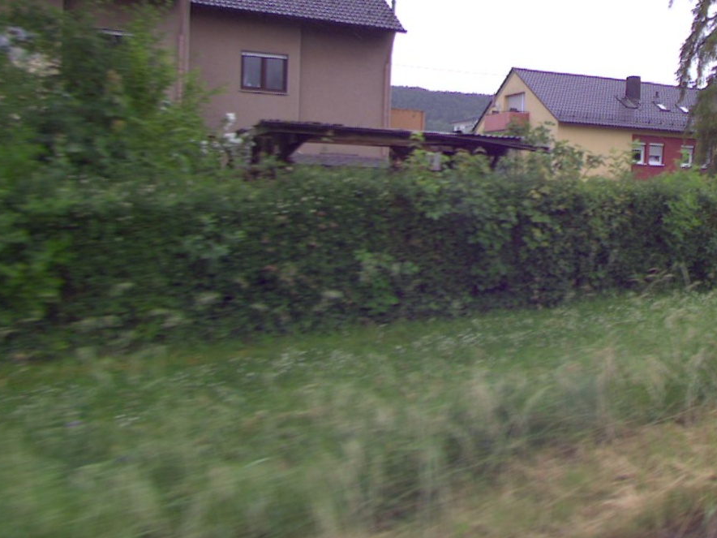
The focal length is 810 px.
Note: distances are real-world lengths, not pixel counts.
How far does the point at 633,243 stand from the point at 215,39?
16.1 meters

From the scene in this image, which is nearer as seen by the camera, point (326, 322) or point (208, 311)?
point (208, 311)

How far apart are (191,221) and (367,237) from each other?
1788 millimetres

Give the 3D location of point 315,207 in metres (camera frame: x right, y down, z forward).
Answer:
(-0.39, -0.56, 7.78)

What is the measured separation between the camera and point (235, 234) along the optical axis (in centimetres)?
732

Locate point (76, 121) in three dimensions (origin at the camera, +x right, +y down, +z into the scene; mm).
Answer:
(-2467, -1290, 7742)

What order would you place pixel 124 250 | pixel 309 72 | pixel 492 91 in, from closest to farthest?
pixel 124 250 < pixel 309 72 < pixel 492 91

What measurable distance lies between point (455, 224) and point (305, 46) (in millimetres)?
16616

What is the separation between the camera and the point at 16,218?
259 inches

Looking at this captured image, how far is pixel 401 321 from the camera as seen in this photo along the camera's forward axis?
855 cm

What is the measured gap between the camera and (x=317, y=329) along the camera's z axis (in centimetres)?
798

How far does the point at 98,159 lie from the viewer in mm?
7658

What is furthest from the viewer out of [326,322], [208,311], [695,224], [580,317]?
[695,224]

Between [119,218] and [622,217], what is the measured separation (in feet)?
19.5

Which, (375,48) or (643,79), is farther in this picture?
(643,79)

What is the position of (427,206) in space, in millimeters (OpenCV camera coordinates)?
(717, -629, 8437)

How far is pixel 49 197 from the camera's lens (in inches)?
263

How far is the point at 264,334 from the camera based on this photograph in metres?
7.75

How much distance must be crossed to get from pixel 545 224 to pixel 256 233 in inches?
138

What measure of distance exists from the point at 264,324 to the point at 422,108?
63.7 ft

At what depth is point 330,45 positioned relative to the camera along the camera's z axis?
24316 millimetres

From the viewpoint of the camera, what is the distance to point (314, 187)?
7.84 meters

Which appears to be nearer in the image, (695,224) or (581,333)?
(581,333)
